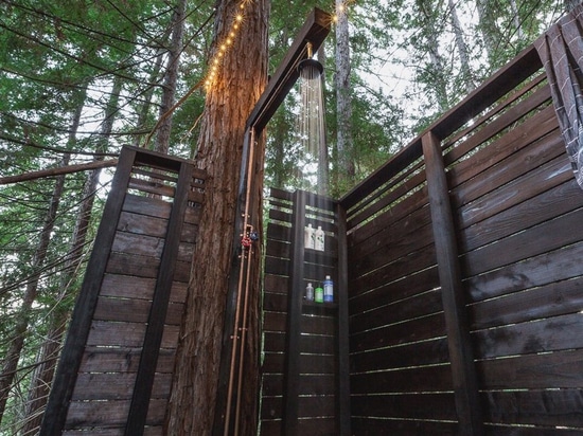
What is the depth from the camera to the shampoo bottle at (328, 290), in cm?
317.4
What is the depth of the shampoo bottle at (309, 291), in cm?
311.5
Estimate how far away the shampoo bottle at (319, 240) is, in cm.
339.3
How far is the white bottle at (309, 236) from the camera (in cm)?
333.4
